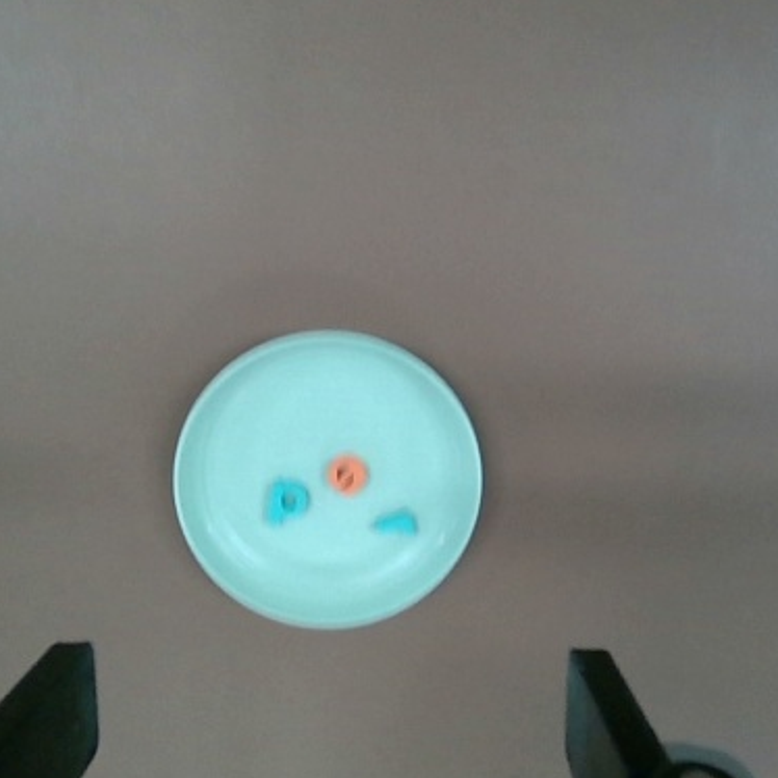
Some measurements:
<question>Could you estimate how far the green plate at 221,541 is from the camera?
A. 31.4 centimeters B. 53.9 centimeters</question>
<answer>B.</answer>
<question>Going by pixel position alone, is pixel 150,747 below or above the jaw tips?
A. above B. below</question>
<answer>B.</answer>
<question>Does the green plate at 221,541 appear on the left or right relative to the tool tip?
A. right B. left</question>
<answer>B.</answer>
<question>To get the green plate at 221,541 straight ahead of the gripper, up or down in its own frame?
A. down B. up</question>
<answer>A.</answer>
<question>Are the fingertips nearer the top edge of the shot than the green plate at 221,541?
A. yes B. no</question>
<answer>B.</answer>
